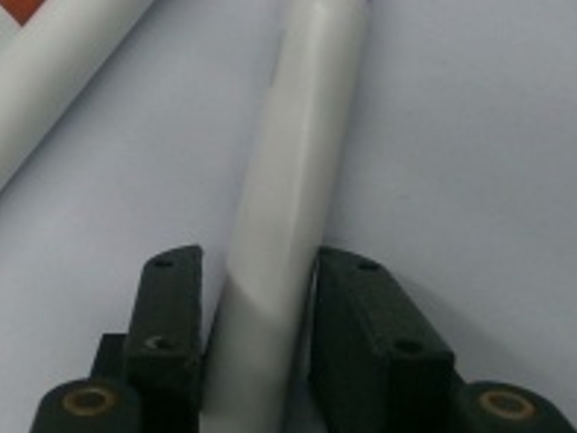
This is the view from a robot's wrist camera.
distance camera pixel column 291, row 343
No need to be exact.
The depth at pixel column 291, row 343 is 9 centimeters.
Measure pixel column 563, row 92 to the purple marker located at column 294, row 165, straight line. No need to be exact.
Straight-line distance, pixel column 563, row 92 to the purple marker located at column 294, row 165: 5 centimeters.
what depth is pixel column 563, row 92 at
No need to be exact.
The depth of pixel column 563, row 92 is 13 centimeters.
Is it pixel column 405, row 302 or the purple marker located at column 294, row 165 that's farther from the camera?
Of pixel column 405, row 302 and the purple marker located at column 294, row 165, the one farther from the camera is the purple marker located at column 294, row 165.
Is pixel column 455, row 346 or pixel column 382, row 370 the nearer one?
Between pixel column 455, row 346 and pixel column 382, row 370, the one more in the foreground is pixel column 382, row 370.
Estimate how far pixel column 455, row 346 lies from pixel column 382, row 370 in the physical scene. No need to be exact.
The direct distance between pixel column 382, row 370 and pixel column 455, row 346 works out to 5 centimeters.
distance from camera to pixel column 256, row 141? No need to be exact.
The depth at pixel column 256, row 141 is 12 centimeters.
